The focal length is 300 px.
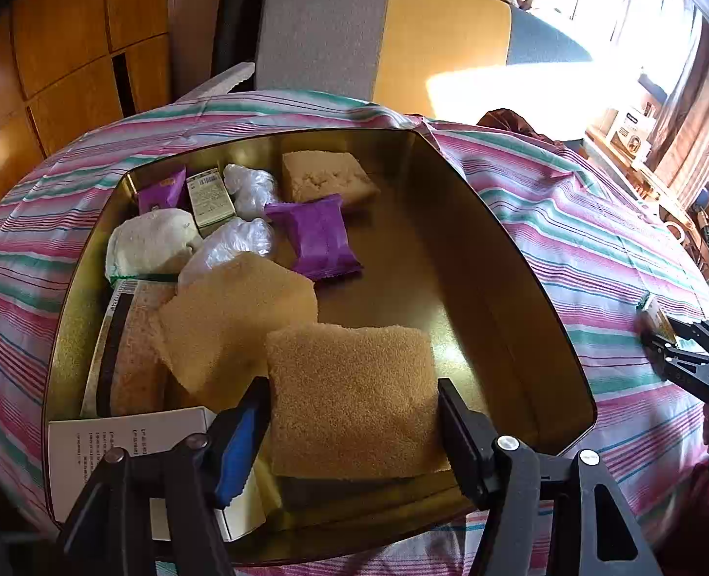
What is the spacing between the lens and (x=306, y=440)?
0.084 metres

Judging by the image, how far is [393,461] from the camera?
0.276ft

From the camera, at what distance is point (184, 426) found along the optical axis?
0.086 metres

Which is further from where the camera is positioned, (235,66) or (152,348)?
(235,66)

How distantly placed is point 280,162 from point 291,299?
166 millimetres

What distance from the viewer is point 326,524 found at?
0.364 ft

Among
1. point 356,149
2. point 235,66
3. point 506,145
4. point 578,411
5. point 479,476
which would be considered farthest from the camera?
point 235,66

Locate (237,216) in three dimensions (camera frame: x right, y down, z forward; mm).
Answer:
(-87, -54, 208)

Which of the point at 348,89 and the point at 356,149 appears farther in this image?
the point at 348,89

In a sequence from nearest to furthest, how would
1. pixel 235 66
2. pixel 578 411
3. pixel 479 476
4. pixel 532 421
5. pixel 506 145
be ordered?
pixel 479 476 < pixel 578 411 < pixel 532 421 < pixel 506 145 < pixel 235 66

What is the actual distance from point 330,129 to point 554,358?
245 millimetres

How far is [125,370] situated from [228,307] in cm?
7.5

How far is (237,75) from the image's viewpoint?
2.066 ft

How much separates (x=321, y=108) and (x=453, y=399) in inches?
16.77

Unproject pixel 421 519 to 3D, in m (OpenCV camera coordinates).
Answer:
(0.026, 0.088, 0.087)

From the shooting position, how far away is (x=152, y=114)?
0.363 meters

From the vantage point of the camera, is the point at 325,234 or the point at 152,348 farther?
the point at 325,234

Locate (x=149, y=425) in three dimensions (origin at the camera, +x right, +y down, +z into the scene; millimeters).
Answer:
(-77, 50, 84)

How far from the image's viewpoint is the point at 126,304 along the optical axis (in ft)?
0.466

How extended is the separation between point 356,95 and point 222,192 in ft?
2.518

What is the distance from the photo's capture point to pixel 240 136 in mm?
332

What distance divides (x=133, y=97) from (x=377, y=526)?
1.243 metres

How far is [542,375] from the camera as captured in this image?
14.8 cm
